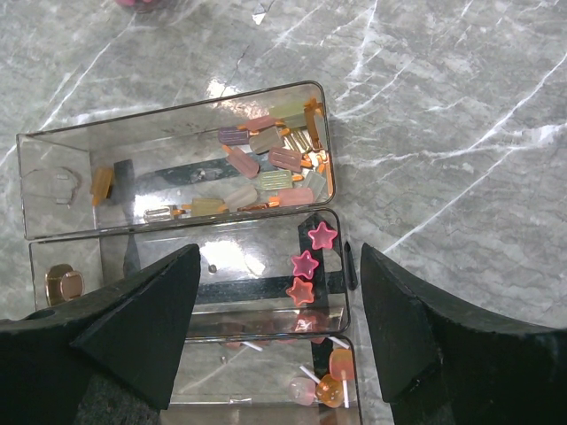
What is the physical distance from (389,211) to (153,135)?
202 mm

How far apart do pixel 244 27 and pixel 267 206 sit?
0.150 meters

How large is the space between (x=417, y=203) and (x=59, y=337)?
24.4 cm

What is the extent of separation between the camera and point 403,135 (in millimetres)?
262

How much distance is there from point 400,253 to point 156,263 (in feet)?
0.638

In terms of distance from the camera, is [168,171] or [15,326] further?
[168,171]

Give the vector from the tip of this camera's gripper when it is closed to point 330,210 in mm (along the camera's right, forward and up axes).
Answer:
(37, 122, 19)

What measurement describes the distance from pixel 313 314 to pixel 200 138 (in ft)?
0.564

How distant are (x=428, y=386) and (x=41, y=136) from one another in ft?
0.987

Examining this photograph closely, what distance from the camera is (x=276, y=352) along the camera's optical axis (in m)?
0.284

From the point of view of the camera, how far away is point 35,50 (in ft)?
1.084

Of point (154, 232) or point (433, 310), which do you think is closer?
point (433, 310)

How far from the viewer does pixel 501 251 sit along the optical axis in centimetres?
24.9

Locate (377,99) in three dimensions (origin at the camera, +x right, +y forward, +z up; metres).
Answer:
(0.067, 0.266, 0.085)

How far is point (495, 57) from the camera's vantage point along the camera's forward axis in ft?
0.814

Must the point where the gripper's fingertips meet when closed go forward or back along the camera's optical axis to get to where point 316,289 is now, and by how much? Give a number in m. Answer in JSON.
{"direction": "forward", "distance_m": 0.126}

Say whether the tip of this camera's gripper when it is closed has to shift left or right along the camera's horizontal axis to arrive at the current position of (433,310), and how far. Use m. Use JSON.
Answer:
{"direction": "right", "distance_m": 0.038}

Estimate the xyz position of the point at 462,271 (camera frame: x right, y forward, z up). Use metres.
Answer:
(0.127, 0.255, -0.045)

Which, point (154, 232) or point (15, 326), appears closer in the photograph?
point (15, 326)

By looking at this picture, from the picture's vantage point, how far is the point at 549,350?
4.3cm

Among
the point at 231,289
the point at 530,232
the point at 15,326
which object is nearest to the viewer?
the point at 15,326

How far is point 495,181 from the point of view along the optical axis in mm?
249

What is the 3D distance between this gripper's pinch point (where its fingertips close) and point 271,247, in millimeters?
136

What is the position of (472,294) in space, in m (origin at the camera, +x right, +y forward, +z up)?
(0.134, 0.254, -0.061)

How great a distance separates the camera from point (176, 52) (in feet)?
0.984

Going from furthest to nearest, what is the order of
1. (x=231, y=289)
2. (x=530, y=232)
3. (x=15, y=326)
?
1. (x=231, y=289)
2. (x=530, y=232)
3. (x=15, y=326)

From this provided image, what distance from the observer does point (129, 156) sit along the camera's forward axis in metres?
0.310
